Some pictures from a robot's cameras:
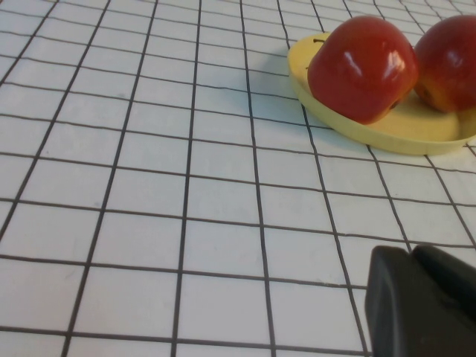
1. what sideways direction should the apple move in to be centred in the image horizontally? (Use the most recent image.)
Left.
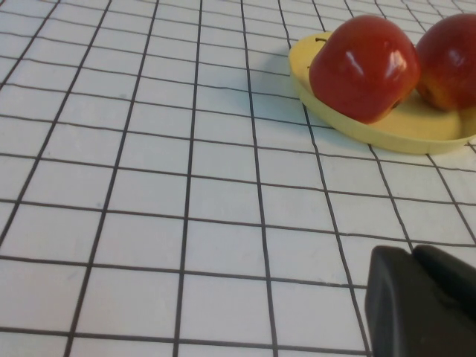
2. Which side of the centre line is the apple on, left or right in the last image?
Right.
